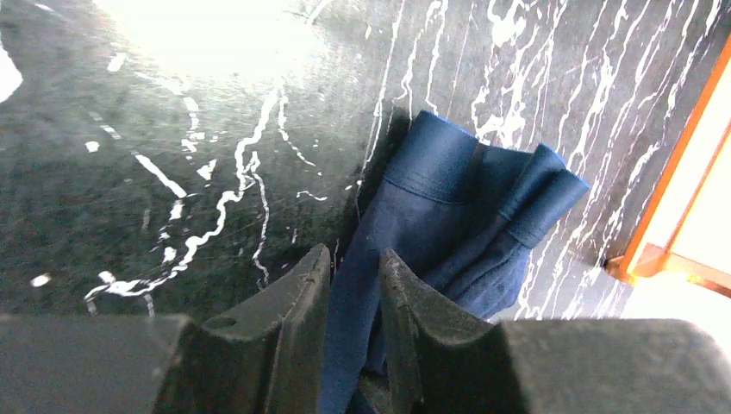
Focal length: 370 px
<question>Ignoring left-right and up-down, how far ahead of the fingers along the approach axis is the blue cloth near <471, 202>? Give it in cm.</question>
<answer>The approach depth from the fingertips to the blue cloth near <471, 202> is about 3.0 cm.</answer>
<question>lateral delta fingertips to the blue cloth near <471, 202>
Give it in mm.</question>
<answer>Lining my fingers up with the blue cloth near <471, 202> takes a sideways move of 54 mm to the right.</answer>
